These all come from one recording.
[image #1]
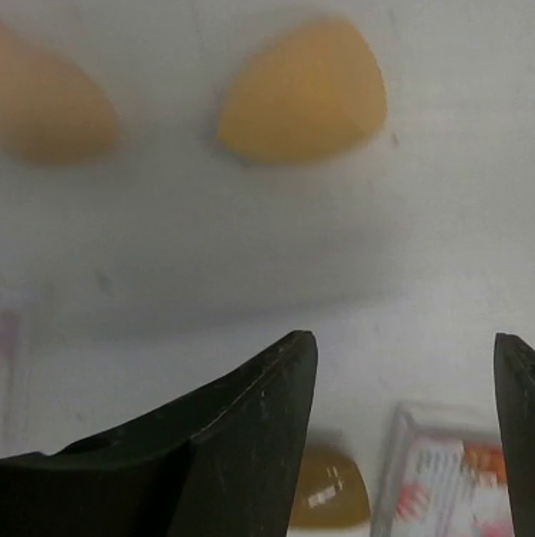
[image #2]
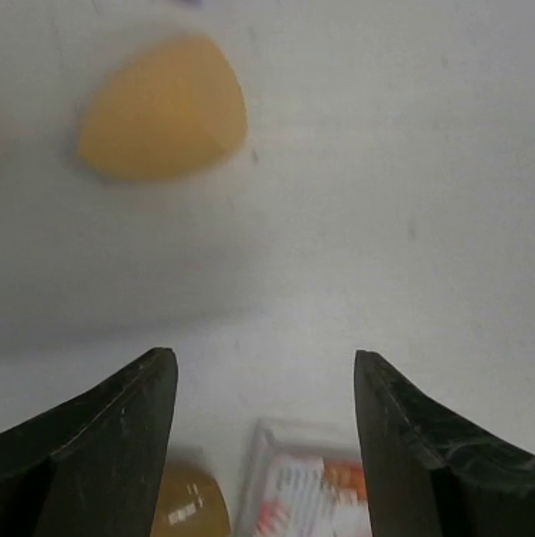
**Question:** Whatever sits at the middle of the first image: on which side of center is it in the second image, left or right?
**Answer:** Left

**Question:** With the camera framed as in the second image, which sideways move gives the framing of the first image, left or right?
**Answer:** Left

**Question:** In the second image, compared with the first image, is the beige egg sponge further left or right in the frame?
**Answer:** Left

